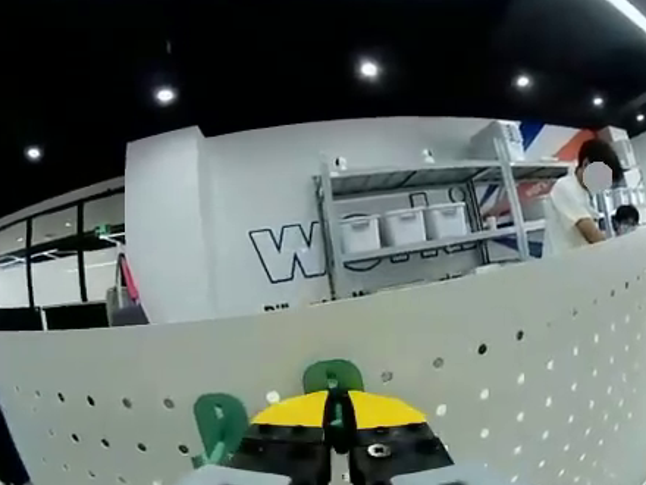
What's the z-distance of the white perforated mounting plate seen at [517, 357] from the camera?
13.5 centimetres.
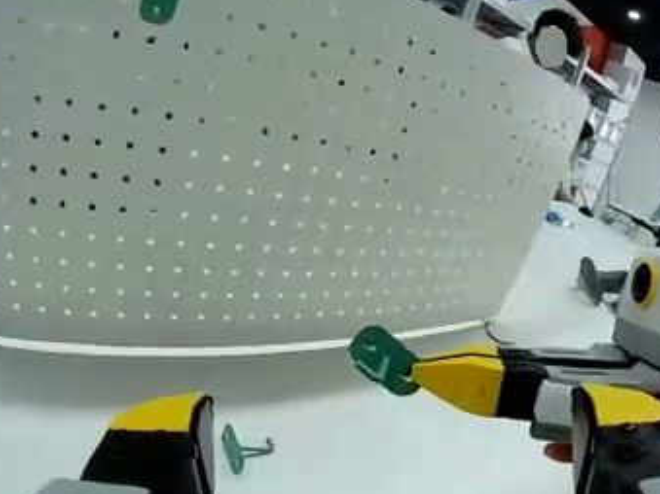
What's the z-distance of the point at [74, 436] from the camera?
25.8 centimetres.
